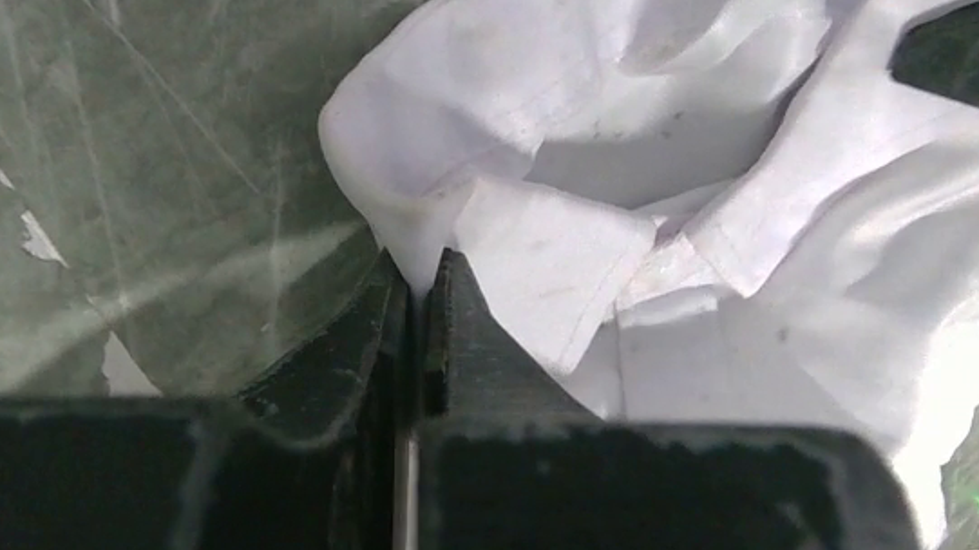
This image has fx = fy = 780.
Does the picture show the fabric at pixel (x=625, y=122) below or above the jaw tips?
above
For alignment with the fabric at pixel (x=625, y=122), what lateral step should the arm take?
right 0.042 m
